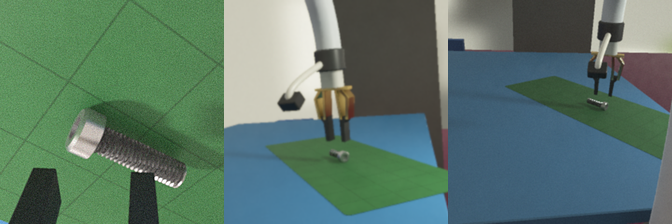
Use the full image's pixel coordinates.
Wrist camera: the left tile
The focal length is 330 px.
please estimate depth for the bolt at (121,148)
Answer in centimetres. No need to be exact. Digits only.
17
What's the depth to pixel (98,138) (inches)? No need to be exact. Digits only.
6
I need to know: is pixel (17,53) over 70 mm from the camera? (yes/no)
yes
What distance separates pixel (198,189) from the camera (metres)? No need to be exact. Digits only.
0.21
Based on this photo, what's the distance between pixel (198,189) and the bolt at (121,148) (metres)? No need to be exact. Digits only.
0.08
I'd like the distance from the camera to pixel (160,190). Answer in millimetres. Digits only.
216
